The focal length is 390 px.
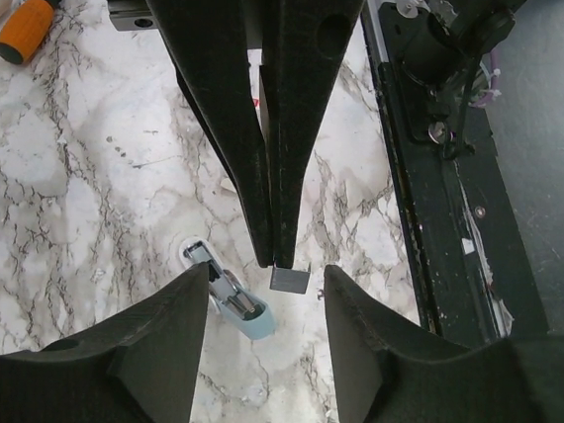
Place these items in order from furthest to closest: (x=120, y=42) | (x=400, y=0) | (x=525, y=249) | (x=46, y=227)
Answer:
(x=400, y=0) → (x=525, y=249) → (x=120, y=42) → (x=46, y=227)

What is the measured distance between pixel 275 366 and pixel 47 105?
0.298 metres

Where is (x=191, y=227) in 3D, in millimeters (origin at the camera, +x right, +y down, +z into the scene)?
(-77, 14, 332)

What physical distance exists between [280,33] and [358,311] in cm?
6.7

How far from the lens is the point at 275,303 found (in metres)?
0.326

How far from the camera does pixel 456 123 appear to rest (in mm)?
440

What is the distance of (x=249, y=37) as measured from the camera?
93 mm

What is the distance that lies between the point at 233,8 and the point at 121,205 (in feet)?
0.916

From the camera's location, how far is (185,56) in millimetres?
82

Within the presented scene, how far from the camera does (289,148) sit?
0.103 m

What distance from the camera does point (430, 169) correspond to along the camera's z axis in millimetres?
421

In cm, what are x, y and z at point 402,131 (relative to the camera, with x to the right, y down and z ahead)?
(13.2, -8.7, 42.9)

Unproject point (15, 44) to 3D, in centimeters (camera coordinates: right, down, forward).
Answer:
(-22.5, -14.1, 33.0)

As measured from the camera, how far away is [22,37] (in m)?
0.334

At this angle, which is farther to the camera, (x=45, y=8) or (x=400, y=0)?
(x=400, y=0)

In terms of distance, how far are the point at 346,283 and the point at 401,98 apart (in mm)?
373

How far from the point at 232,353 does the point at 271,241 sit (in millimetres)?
207

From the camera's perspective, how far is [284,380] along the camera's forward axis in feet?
1.001

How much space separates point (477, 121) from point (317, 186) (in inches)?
9.16

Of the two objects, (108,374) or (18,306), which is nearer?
(108,374)

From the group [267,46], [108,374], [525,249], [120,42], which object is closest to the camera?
[108,374]

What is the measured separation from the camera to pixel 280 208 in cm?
11.6

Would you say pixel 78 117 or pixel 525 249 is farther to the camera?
pixel 525 249
